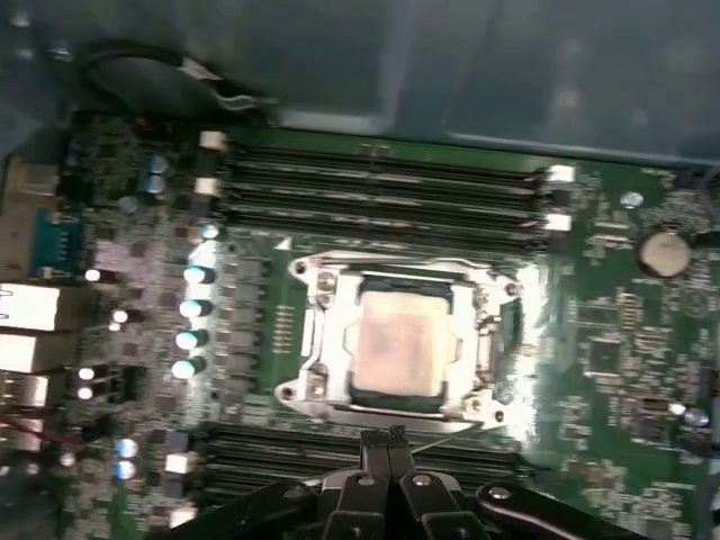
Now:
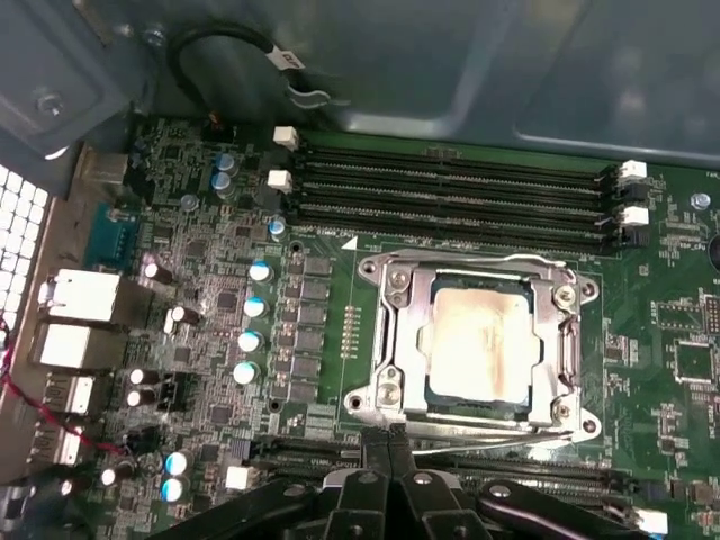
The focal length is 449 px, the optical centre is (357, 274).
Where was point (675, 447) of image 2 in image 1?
[578, 434]
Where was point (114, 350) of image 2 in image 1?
[66, 347]
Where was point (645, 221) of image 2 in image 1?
[565, 228]
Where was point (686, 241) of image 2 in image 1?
[613, 240]
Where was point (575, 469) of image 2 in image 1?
[482, 453]
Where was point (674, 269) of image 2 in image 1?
[597, 268]
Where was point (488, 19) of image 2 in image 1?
[390, 44]
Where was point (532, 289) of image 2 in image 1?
[454, 291]
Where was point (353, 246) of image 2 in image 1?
[287, 247]
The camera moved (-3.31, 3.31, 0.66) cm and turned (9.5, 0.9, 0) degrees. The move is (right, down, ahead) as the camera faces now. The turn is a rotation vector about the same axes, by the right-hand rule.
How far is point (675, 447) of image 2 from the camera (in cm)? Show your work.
In image 1: (578, 434)
Lens distortion: small
Corrected for the turn = (578, 434) rotated by (-9.5, -0.9, 0) degrees = (586, 522)
Disparity in x = 586 − 675 = -89 px
Pixels from centre = 586 − 357 = 229 px
Depth = (focal length × move right − pixels from centre × move ahead) / disparity = (449 × (-3.31) − 229 × 0.66) / (-89) = (-1486.19 − 151.14) / (-89) = -1637.33 / (-89) = 18.4 cm
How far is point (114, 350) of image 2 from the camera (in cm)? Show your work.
In image 1: (66, 347)
Lens distortion: small
Corrected for the turn = (66, 347) rotated by (-9.5, -0.9, 0) degrees = (43, 428)
Disparity in y = 428 − 350 = 78 px
Pixels from centre = 428 − 274 = 154 px
Depth = (focal length × move down − pixels from centre × move ahead) / disparity = (449 × 3.31 − 154 × 0.66) / 78 = (1486.19 − 101.64) / 78 = 1384.55 / 78 = 17.8 cm
